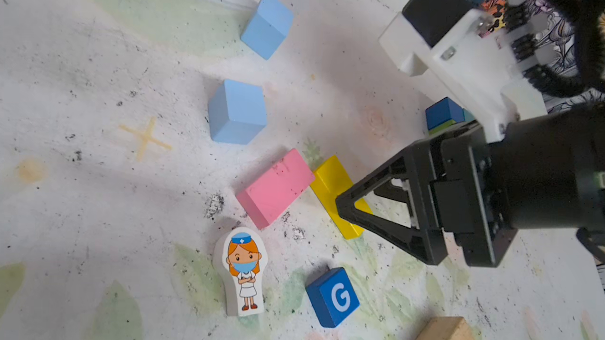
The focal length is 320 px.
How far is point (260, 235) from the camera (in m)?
0.227
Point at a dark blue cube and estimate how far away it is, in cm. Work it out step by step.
Pixel: (332, 296)
Edge pixels: (313, 307), (353, 289)
Apparent size = sqrt((353 - 313)**2 + (307 - 289)**2) = 44 px
Actual size ~ 3.3 cm
Depth = focal length * actual size / apparent size = 320 * 3.3 / 44 = 24.0 cm
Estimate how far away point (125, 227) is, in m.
0.182
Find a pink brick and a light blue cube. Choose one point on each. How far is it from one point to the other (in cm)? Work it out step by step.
Pink brick: at (278, 187), depth ~ 23.0 cm
Light blue cube: at (265, 31), depth ~ 26.1 cm
Offset across the image ~ 12.0 cm
Depth offset = 26.1 - 23.0 = 3.1 cm
Straight-line distance = sqrt(offset across the image**2 + depth offset**2) = sqrt(12.0**2 + 3.1**2) = 12.4 cm
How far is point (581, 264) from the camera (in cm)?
53.9
